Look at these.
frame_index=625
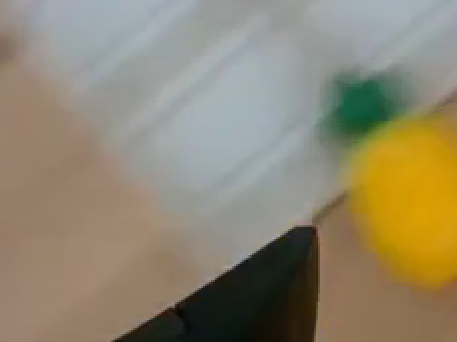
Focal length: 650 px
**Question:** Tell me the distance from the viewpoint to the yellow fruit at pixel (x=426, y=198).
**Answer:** 19.0 centimetres.

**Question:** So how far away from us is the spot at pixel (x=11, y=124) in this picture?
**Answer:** 22.8 centimetres.

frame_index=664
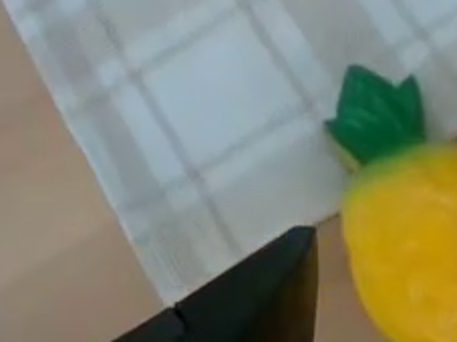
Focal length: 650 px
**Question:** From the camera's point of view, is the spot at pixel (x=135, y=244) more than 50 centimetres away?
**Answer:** No.

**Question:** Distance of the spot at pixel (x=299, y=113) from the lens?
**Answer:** 19.4 centimetres.

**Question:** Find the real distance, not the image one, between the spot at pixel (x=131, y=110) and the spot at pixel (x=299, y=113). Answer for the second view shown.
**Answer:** 4.9 centimetres.

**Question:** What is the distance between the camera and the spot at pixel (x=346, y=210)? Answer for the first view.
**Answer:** 20.8 centimetres.

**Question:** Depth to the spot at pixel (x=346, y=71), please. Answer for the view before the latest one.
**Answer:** 22.1 centimetres.

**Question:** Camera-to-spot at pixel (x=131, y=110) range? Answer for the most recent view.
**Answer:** 20.4 centimetres.

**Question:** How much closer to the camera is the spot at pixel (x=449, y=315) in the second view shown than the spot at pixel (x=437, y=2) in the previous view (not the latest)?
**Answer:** 6.9 centimetres.

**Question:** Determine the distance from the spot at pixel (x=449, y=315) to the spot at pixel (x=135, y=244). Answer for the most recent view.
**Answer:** 9.1 centimetres.

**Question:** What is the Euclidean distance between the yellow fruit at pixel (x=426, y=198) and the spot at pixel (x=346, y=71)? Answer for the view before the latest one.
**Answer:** 5.6 centimetres.

